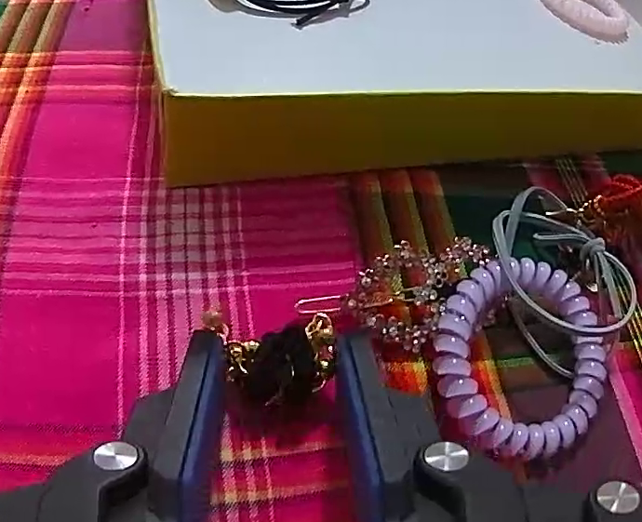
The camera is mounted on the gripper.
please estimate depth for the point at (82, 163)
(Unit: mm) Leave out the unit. 159
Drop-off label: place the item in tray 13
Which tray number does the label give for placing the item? Tray 13
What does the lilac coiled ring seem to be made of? Shiny plastic
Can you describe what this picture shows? A gripper's two jaws are around a small black and gold item on a plaid cloth, with a lilac coiled ring, a beaded accessory, a grey cord and a white-topped box nearby.
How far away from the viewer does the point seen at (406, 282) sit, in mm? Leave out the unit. 146
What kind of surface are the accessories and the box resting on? They are on a bright, multicoloured plaid cloth.
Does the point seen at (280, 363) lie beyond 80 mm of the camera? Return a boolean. true
